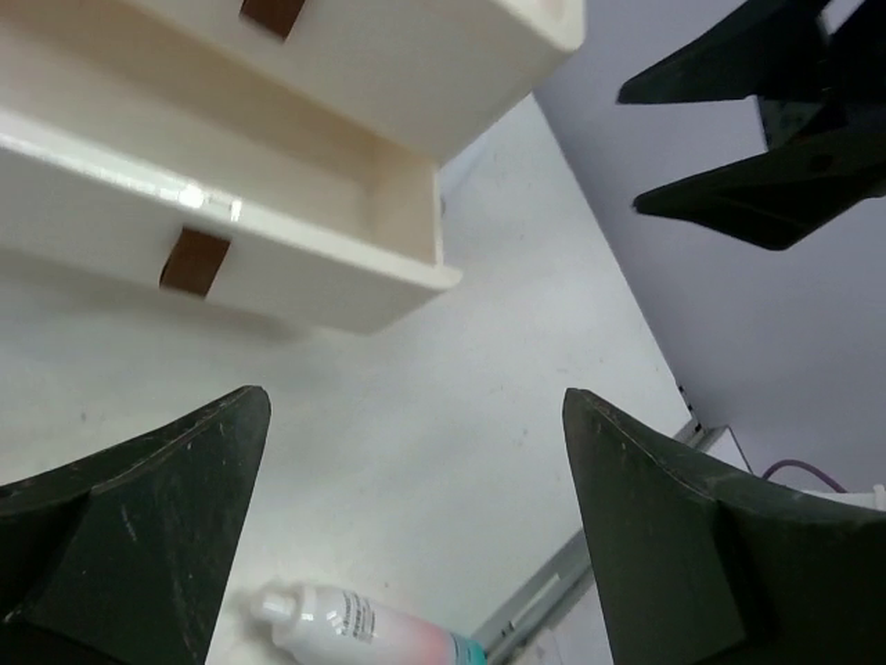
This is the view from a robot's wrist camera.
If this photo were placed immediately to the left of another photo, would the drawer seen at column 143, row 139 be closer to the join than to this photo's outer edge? No.
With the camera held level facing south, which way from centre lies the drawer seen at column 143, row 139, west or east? East.
